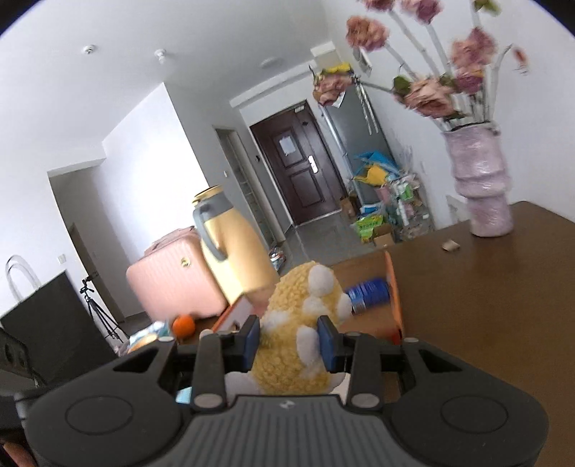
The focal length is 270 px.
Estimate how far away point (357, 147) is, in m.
2.803
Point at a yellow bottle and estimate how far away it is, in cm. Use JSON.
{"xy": [234, 252], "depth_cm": 57.4}
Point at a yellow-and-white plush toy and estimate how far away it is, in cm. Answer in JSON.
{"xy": [288, 364], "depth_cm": 13.1}
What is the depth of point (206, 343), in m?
0.092
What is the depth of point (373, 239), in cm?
215.6
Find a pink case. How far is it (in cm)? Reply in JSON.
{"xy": [172, 281], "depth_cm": 68.4}
